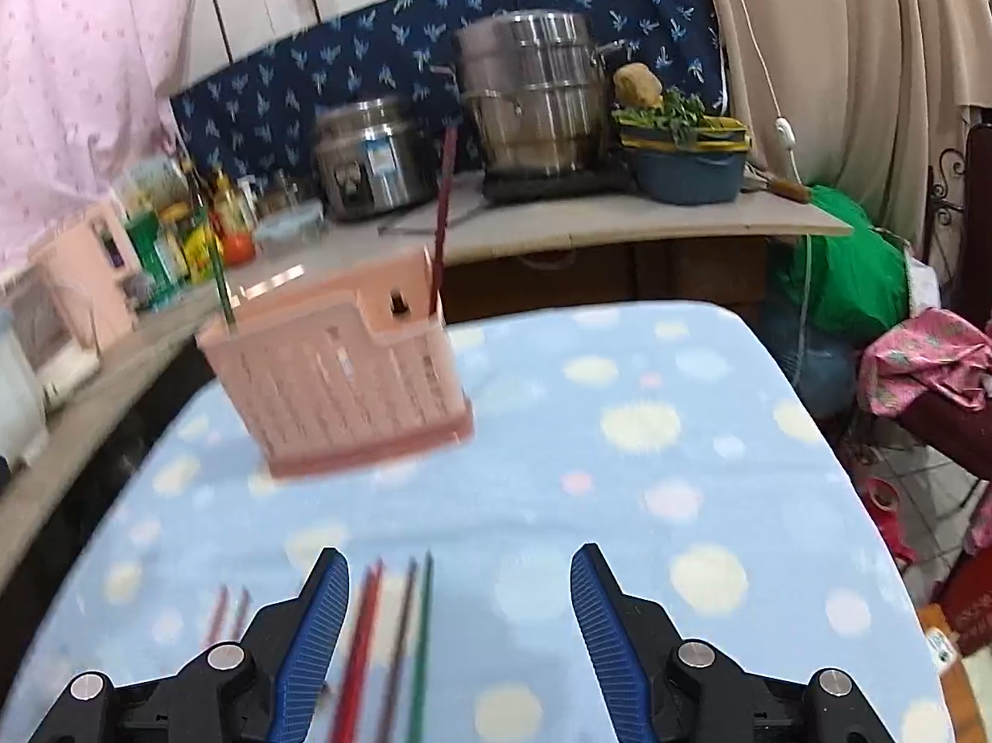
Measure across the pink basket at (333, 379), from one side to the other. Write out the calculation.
Actual span ≈ 15.3 cm
Edge pixels: (308, 282), (359, 463)
Apparent span = sqrt((359 - 308)^2 + (463 - 282)^2) = 188 px
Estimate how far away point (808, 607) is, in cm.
21.6
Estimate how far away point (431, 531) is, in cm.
33.2
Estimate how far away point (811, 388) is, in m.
0.88
